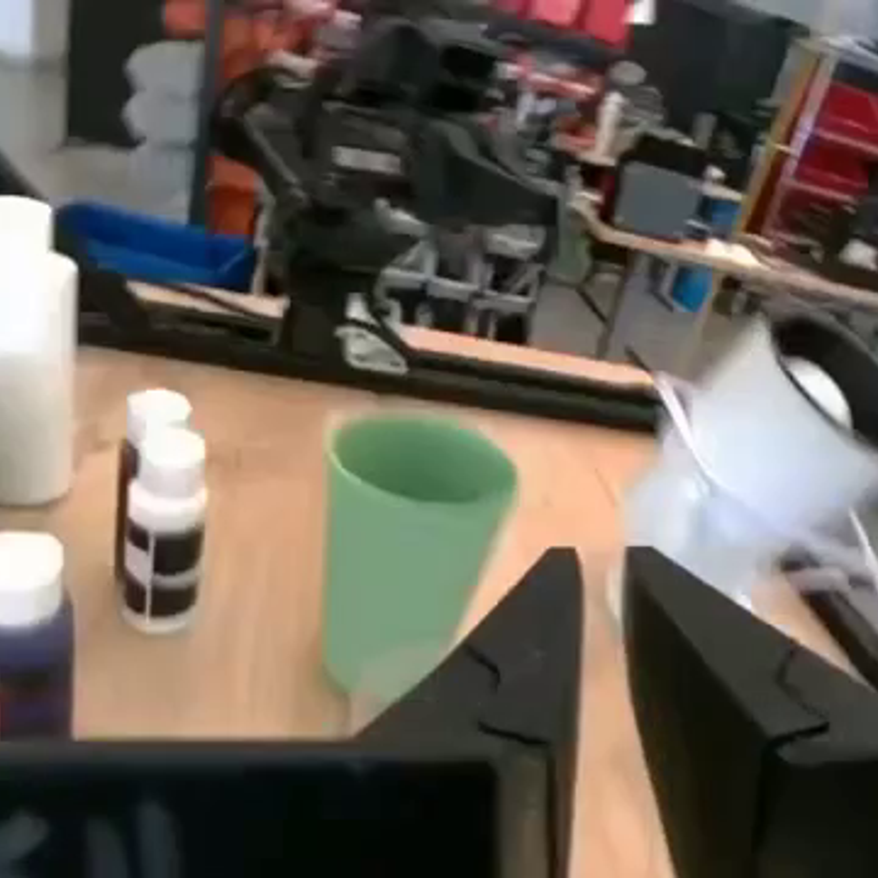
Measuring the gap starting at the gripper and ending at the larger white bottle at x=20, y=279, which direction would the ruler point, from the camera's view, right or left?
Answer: Left
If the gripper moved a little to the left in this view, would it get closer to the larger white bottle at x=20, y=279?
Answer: Yes
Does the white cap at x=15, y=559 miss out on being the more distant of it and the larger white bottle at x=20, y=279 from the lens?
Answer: Yes
